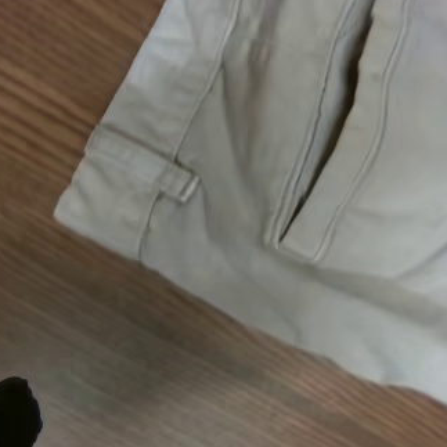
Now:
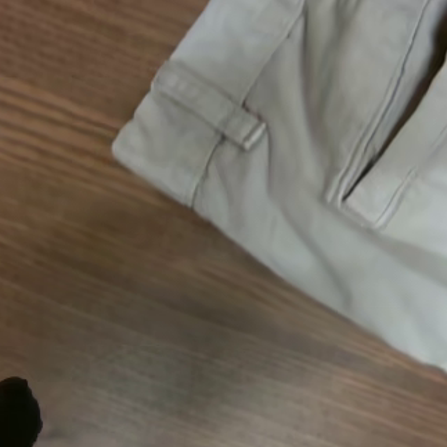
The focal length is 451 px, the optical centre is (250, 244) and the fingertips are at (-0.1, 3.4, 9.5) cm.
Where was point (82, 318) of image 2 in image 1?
[38, 317]
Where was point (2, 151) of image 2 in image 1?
out of view
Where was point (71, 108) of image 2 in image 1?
[71, 108]
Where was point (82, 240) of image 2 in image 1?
[56, 239]
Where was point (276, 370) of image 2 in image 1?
[223, 399]
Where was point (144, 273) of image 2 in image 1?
[112, 283]
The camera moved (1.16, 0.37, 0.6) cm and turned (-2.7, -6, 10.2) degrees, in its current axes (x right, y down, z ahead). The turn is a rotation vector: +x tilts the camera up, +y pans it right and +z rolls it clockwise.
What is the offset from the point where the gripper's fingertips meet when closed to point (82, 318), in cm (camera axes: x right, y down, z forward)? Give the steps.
In image 1: (38, 317)
Lens distortion: small
With the camera's turn undone = (38, 317) rotated by (2.7, 6, -10.2) degrees = (108, 323)
Disparity in x = 108 - 82 = 26 px
Pixels from centre = 108 - 250 = -142 px
Depth = (focal length × move right - pixels from centre × move ahead) / disparity = (451 × 1.16 - (-142) × 0.6) / 26 = (523.16 - (-85.2)) / 26 = 608.36 / 26 = 23.4 cm
Right of the camera = (x - centre x) × depth / focal length = (82 - 250) × 23.4 / 451 = -8.7 cm
Down from the camera = (y - centre y) × depth / focal length = (318 - 244) × 23.4 / 451 = 3.8 cm
Offset = (right, down, depth) - fingertips = (-8.7, 3.8, 23.4) - (-0.1, 3.4, 9.5) = (-8.6, 0.4, 13.9) cm
Would closing now pinch that exact spot? no
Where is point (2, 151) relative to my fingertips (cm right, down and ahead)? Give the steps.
In image 1: out of view, so can't triangulate
Depth ≈ 21.6 cm
Right of the camera = (x - centre x) × depth / focal length = (2 - 250) × 21.6 / 451 = -11.9 cm
Down from the camera = (y - centre y) × depth / focal length = (151 - 244) × 21.6 / 451 = -4.5 cm
Offset = (right, down, depth) - fingertips = (-11.9, -4.5, 21.6) - (-0.1, 3.4, 9.5) = (-11.8, -7.9, 12.1) cm
Would closing now pinch that exact spot? no
